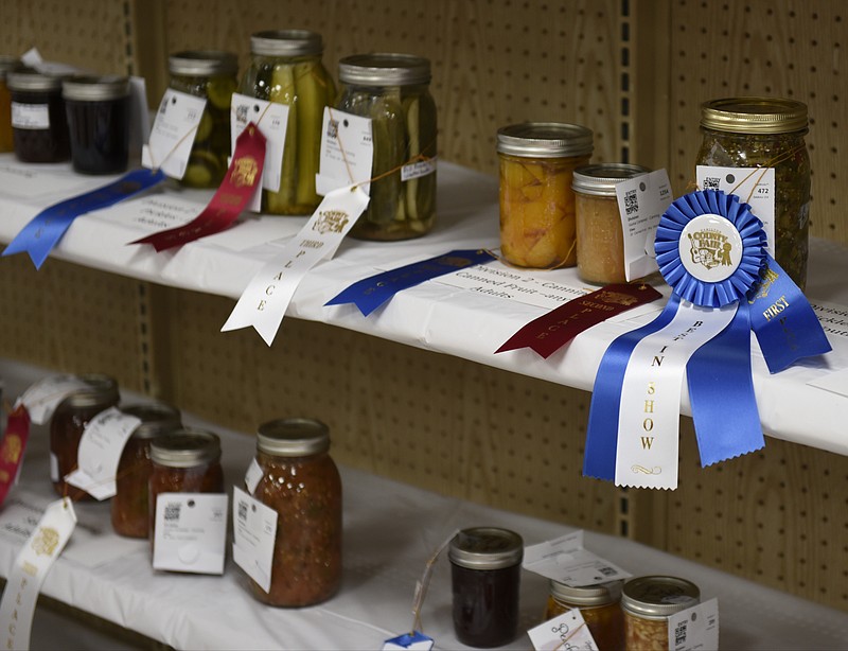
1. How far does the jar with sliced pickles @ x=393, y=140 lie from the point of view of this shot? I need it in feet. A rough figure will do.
about 6 feet
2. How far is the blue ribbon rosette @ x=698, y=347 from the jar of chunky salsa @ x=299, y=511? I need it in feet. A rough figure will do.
about 2 feet
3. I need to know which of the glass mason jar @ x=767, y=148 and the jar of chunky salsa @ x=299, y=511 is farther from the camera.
the jar of chunky salsa
